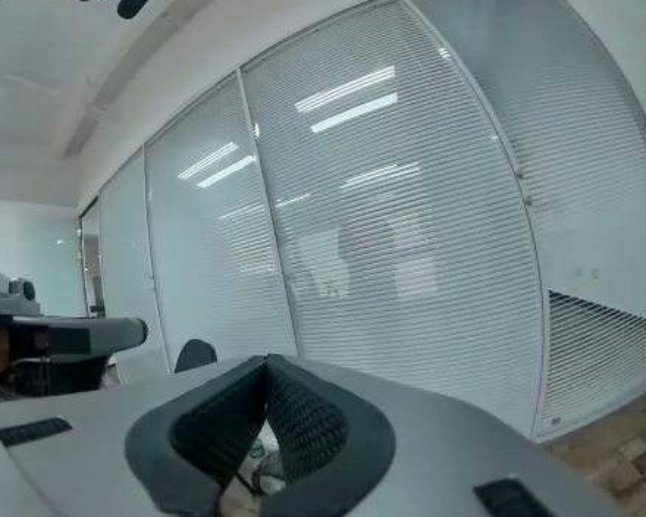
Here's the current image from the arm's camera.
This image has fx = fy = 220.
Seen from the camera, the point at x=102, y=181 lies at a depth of 170.0cm.
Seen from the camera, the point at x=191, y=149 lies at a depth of 125.3cm.
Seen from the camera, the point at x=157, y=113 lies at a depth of 136.9cm.
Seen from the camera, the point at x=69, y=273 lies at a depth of 180.4cm.
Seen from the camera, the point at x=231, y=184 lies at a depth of 115.6cm.
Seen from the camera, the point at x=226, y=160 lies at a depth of 116.5cm.
